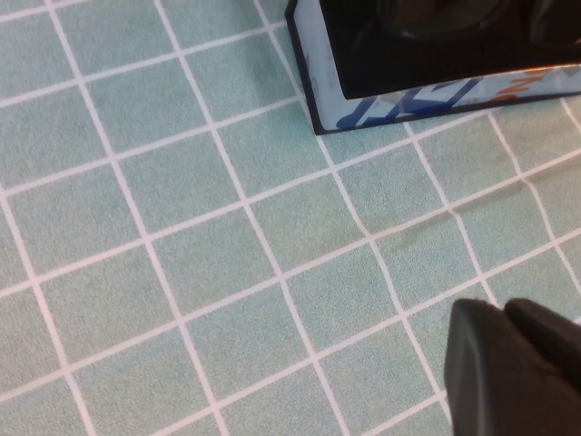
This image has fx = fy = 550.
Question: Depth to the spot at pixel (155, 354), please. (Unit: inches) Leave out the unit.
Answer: 9.1

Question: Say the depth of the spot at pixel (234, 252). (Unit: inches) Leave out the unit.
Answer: 9.8

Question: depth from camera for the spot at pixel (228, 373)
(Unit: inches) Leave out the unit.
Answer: 9.3

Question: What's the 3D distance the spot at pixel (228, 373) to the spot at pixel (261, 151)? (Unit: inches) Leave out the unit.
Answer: 4.1

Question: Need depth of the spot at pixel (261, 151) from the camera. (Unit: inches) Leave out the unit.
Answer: 10.4

